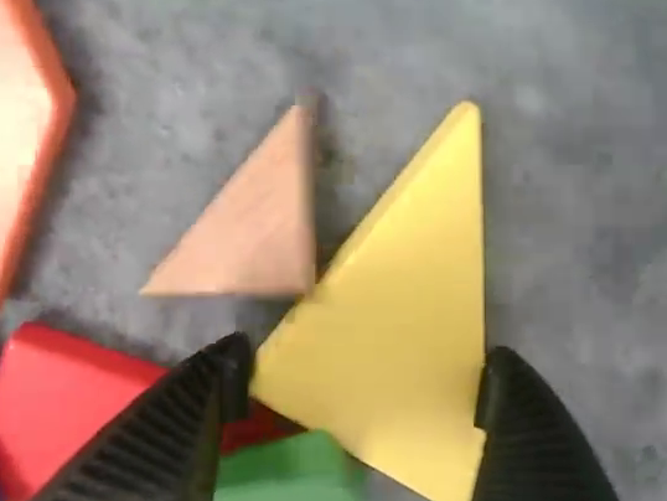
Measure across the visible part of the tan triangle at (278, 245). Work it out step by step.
Real size ≈ 2.4 cm
Opposite edges: (217, 194), (314, 275)
Size in the image = √((314 - 217)² + (275 - 194)²) = 126 px
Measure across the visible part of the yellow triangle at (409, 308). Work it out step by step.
Real size ≈ 3.6 cm
Opposite edges: (294, 308), (482, 308)
Size in the image = 482 - 294 = 188 px
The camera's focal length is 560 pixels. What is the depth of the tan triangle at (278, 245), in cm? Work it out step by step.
Depth = focal length · real size / size in the image = 560 · 2.4 / 126 = 10.7 cm
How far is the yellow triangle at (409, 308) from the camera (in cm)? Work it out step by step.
Depth = focal length · real size / size in the image = 560 · 3.6 / 188 = 10.7 cm
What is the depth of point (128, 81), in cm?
10.3
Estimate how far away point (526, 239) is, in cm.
11.6
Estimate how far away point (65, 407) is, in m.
0.120
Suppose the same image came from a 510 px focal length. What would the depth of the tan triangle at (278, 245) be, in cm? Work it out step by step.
Depth = focal length · real size / size in the image = 510 · 2.4 / 126 = 9.7 cm
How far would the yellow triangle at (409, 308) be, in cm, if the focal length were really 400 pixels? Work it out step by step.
Depth = focal length · real size / size in the image = 400 · 3.6 / 188 = 7.7 cm
